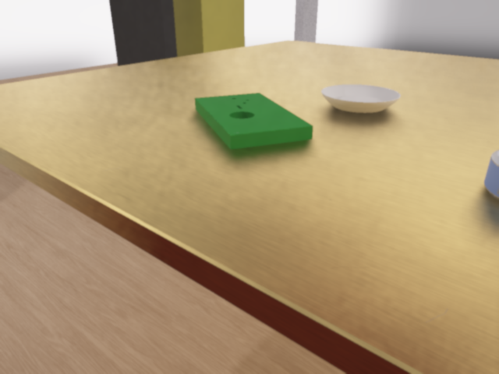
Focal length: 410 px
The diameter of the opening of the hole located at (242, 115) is 34 millimetres.
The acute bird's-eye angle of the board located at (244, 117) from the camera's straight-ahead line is 20 degrees.
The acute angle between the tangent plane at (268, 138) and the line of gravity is 0 degrees.
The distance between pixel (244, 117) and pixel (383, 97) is 255 millimetres.
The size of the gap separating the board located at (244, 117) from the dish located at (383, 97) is 83 millimetres.
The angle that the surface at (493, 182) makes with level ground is 90 degrees.
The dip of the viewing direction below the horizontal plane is 26 degrees.
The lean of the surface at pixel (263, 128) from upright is 88 degrees.
